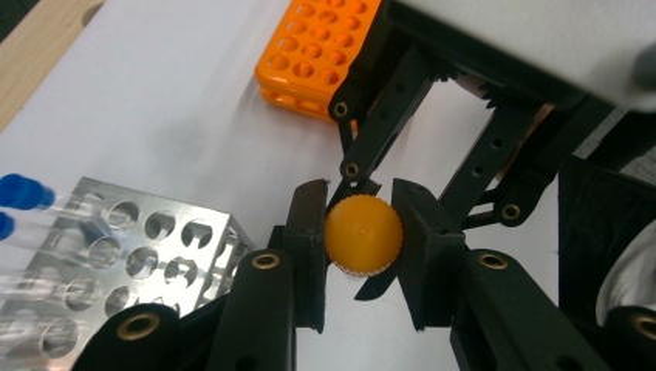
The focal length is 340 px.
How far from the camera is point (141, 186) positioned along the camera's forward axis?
0.947 ft

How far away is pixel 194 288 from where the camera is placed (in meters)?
0.19

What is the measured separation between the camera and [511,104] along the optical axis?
11.7cm

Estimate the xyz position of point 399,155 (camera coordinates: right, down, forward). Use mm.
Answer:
(66, -28, 309)

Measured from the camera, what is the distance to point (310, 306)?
0.08 m

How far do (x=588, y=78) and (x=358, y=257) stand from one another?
0.253 feet

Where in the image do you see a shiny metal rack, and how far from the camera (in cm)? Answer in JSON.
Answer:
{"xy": [116, 255], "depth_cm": 19.3}

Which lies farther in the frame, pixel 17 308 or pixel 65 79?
pixel 65 79

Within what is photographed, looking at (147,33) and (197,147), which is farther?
(147,33)

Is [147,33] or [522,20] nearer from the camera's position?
[522,20]

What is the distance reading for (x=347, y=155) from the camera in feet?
0.46

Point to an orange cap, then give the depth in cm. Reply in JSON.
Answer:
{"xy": [364, 235], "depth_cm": 8.8}

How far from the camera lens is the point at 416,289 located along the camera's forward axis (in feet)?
0.26

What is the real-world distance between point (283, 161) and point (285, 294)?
24.7cm

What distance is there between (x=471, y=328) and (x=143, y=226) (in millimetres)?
191

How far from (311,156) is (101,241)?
0.17 m

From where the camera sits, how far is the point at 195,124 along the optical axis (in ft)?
1.03

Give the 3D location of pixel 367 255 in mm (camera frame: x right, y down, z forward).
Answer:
(10, 18, 88)

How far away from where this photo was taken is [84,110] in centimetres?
31.7
